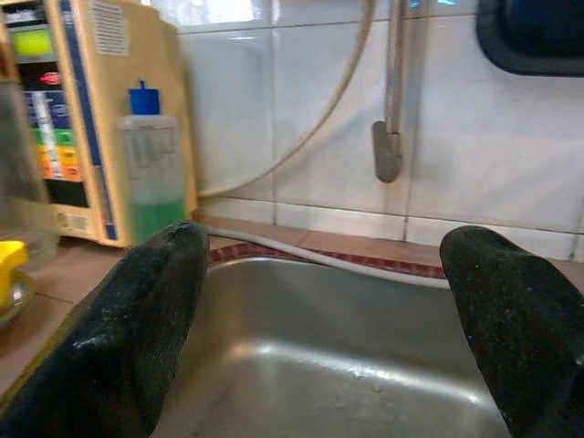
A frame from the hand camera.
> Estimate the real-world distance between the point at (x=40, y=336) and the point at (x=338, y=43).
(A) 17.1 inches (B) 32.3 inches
A
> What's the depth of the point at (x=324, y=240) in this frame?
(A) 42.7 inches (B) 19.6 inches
B
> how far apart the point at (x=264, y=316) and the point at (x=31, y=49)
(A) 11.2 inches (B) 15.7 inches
B
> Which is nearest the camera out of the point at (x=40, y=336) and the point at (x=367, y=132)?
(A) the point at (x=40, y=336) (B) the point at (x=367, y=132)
A
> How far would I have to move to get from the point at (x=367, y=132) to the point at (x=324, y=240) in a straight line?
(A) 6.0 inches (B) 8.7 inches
A
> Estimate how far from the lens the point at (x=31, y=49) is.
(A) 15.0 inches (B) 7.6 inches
A
